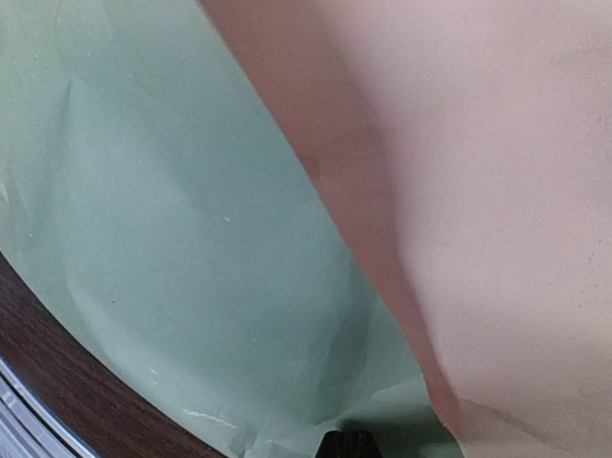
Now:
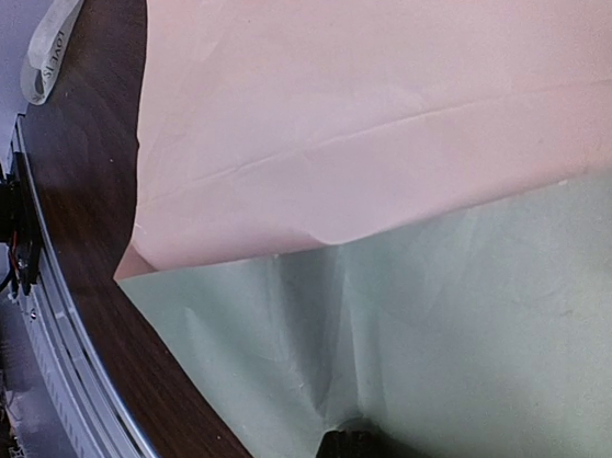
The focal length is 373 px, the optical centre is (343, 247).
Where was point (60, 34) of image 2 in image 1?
out of view
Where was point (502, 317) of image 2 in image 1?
[42, 97]
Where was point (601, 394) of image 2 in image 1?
[72, 101]
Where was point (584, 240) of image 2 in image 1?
[62, 43]
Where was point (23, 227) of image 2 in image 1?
out of view
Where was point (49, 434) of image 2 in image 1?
out of view
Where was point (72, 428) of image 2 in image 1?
out of view
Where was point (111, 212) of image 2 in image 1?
out of view
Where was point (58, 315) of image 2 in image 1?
out of view
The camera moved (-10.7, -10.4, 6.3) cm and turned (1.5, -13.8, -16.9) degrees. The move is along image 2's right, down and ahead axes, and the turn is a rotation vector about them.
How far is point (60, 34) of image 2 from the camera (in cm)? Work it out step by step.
Match in image 1: out of view, so can't triangulate
Depth: about 24.3 cm
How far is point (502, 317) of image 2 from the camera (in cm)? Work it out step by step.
Match in image 1: (42, 97)
Lens distortion: too large to triangulate
Depth: about 7.4 cm
